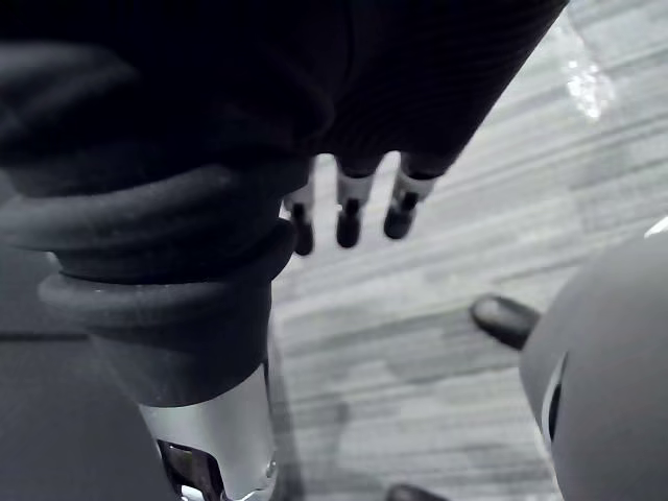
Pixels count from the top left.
Q: What's the depth of the spot at (640, 286) in this frame? (Unit: cm)
A: 15 centimeters
Q: What distance separates the spot at (297, 421) from the camera? (Unit: cm)
A: 62 centimeters
Q: So how far away from us is the spot at (261, 386) in this picture? (Unit: cm)
A: 8 centimeters
Q: What is the distance between the camera and the spot at (501, 295)? (Unit: cm)
A: 52 centimeters
